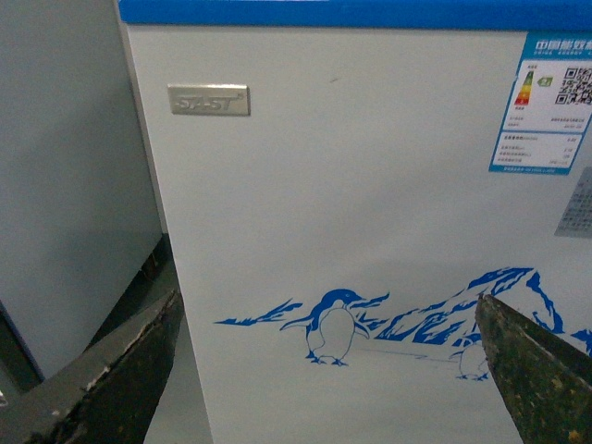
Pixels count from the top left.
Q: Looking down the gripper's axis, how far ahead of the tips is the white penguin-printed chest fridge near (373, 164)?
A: The white penguin-printed chest fridge near (373, 164): 23.0 cm.
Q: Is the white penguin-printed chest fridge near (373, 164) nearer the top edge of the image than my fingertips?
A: Yes.
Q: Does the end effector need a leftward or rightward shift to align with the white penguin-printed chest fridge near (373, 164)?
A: Right, that's it.
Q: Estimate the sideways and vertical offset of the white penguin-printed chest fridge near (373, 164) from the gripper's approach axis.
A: Go 5.9 cm to the right and 4.4 cm down.
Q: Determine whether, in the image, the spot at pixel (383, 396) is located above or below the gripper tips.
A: The spot at pixel (383, 396) appears below the gripper tips in the image.
